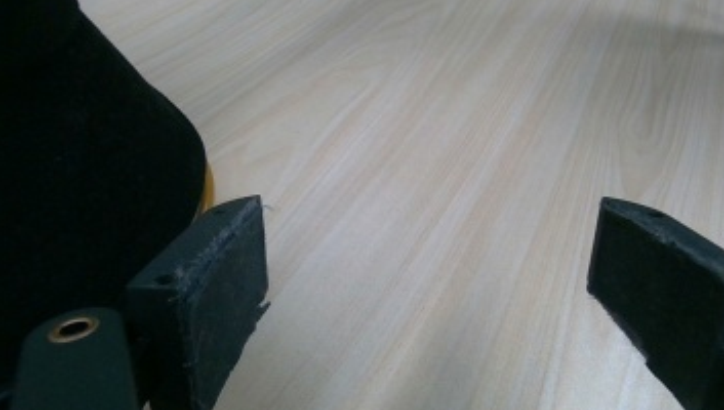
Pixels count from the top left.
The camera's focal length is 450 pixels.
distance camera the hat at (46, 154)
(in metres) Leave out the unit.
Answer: 0.125
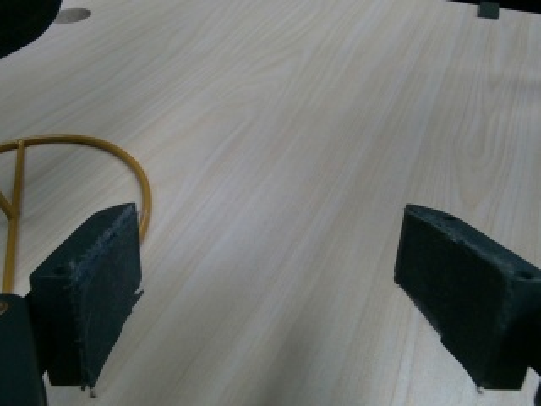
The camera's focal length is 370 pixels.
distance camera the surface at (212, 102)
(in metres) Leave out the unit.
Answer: 0.301
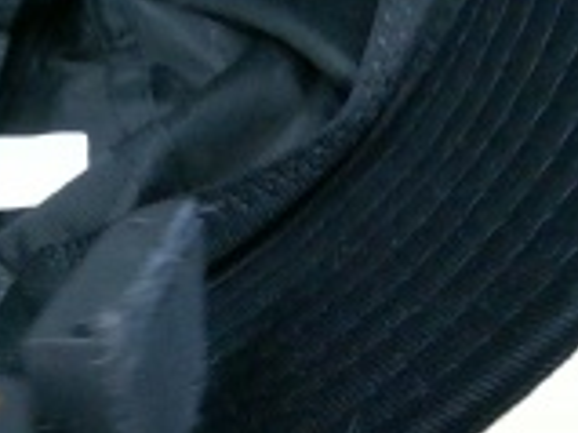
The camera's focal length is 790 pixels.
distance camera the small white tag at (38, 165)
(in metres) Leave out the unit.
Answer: 0.241
